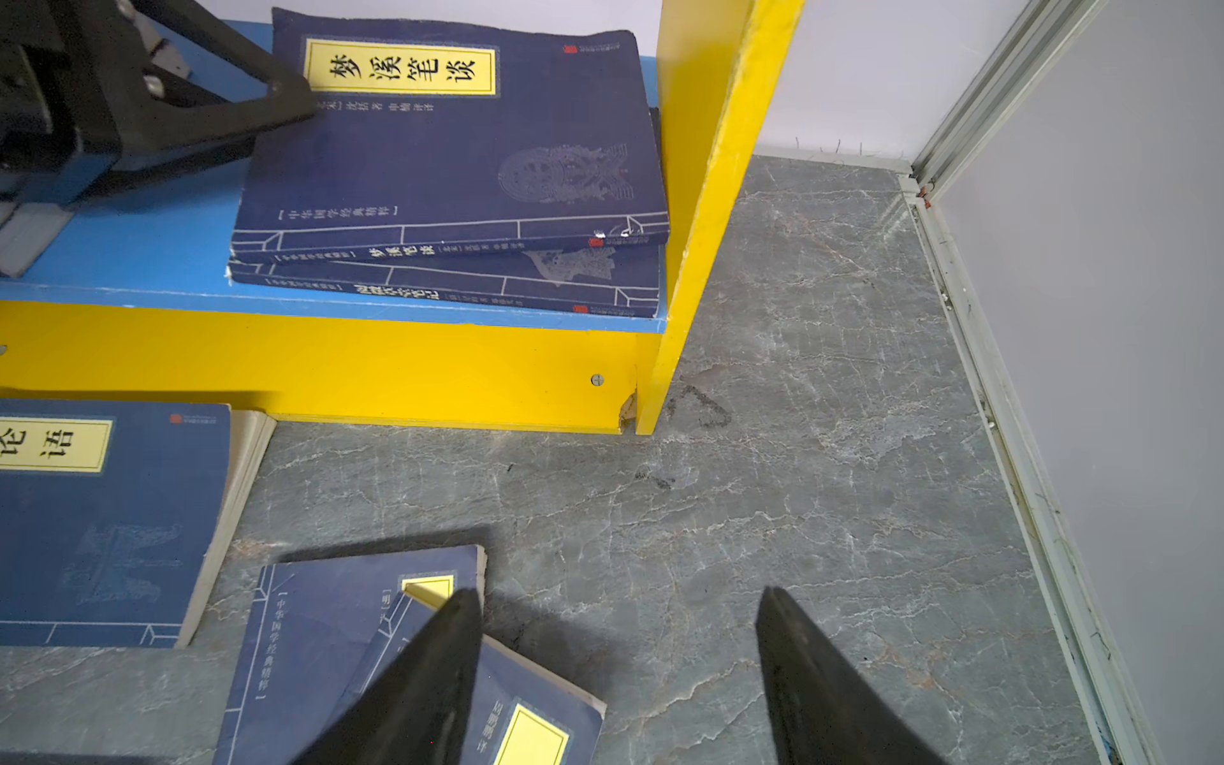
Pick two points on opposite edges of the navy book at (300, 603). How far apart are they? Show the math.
Real size ≈ 8.1 cm
Opposite edges: (267, 566), (357, 667)
Size in pixels = √((357 - 267)² + (667 - 566)²) = 135 px
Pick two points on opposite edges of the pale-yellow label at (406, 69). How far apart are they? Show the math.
Real size ≈ 9.3 cm
Opposite edges: (304, 64), (497, 74)
Size in pixels = √((497 - 304)² + (74 - 64)²) = 193 px
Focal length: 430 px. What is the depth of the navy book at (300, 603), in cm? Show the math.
Distance = focal length × real size / size in pixels = 430 × 8.1 / 135 = 25.8 cm
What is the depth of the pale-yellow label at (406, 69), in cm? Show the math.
Distance = focal length × real size / size in pixels = 430 × 9.3 / 193 = 20.7 cm
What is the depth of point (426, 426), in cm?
31.6
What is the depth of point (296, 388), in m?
0.31
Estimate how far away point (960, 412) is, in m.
0.35
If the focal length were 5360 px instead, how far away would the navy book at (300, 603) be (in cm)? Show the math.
Distance = focal length × real size / size in pixels = 5360 × 8.1 / 135 = 321.6 cm
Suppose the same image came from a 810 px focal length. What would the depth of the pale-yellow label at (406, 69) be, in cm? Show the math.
Distance = focal length × real size / size in pixels = 810 × 9.3 / 193 = 39.0 cm
